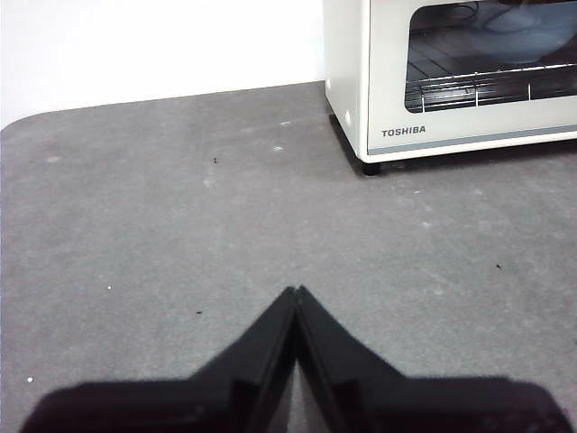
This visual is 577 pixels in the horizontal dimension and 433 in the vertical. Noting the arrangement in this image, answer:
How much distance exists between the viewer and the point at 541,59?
0.356m

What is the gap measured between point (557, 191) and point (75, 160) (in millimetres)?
531

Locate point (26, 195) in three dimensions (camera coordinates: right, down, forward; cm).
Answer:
(-29.0, -2.4, 44.3)

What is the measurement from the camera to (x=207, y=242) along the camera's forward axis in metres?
0.352

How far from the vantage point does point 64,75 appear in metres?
0.645

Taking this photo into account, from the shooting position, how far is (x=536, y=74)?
363 mm

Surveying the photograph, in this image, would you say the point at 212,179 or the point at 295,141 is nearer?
the point at 212,179

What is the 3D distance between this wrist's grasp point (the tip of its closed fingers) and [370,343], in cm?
14.6

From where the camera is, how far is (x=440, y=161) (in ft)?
1.436

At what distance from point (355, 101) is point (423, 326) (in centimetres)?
21.5

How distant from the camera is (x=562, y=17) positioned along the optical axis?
336mm

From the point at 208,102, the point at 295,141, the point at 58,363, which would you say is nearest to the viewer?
the point at 58,363

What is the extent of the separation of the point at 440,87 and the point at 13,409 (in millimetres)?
387

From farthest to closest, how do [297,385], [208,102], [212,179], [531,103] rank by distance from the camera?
[208,102], [212,179], [531,103], [297,385]

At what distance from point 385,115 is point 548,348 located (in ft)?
0.733

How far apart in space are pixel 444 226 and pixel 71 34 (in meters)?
0.603

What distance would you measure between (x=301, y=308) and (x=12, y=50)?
28.13 inches

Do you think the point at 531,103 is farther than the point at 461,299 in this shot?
Yes

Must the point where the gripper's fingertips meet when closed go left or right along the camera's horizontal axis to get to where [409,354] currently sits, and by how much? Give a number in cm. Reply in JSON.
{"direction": "right", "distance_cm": 6.7}

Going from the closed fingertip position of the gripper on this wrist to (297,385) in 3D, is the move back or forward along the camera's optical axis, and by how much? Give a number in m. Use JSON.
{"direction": "forward", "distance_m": 0.110}

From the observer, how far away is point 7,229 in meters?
0.391

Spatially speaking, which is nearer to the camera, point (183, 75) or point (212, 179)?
point (212, 179)

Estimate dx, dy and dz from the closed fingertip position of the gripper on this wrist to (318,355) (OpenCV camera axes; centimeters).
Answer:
(0.4, 0.0, -3.6)

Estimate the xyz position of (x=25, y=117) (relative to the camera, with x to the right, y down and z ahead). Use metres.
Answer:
(-0.433, -0.160, 0.660)

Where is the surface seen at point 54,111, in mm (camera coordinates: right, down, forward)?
(-394, -173, 673)

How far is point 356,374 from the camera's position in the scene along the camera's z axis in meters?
0.079

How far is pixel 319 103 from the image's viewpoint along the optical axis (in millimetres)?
613
